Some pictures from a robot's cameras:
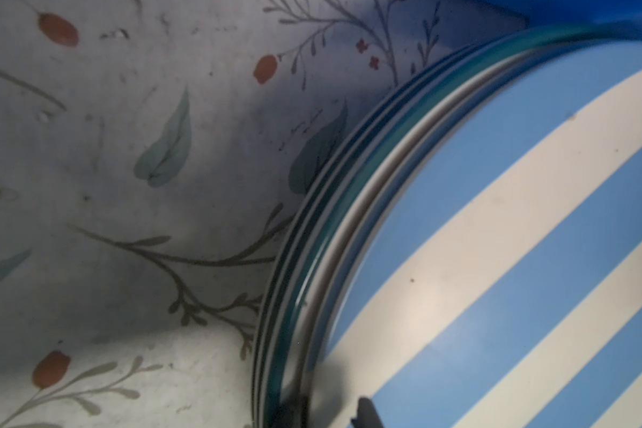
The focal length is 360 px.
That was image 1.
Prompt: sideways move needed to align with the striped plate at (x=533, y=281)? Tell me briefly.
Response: It comes to 7.1 cm right.

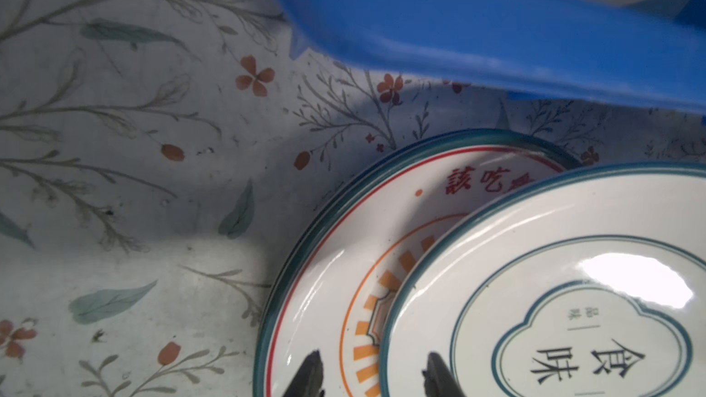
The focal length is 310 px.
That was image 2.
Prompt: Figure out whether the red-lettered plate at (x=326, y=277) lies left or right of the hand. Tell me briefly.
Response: Looks like left.

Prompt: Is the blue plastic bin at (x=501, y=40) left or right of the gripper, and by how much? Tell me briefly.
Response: 2.0 cm right or so.

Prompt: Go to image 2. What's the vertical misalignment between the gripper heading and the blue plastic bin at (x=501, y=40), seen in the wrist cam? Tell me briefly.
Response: The blue plastic bin at (x=501, y=40) is 8.7 cm up.

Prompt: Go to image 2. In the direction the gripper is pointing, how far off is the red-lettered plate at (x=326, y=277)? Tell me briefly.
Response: 3.8 cm more.

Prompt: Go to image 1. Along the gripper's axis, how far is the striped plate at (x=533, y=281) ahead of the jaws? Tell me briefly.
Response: About 3.6 cm along the axis.

